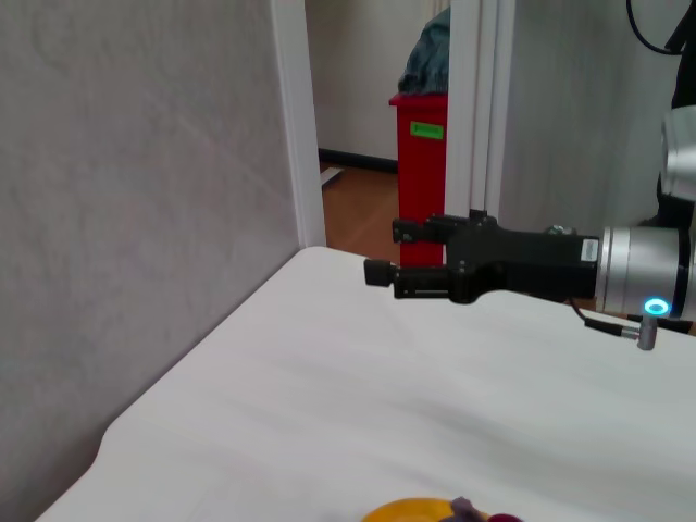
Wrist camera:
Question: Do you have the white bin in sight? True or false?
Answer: false

